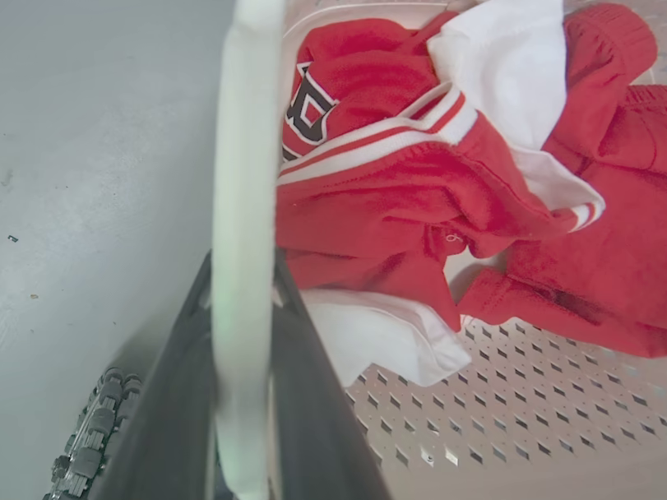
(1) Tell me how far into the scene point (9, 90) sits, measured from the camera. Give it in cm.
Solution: Approximately 34.2 cm.
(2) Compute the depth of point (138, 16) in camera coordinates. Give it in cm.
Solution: Approximately 35.7 cm.
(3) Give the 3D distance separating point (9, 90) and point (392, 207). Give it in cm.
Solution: Approximately 39.5 cm.
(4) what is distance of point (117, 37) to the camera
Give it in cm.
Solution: Approximately 35.0 cm.
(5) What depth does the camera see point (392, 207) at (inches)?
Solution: Approximately 9.4 in.
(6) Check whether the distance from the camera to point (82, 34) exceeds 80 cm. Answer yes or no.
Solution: No.
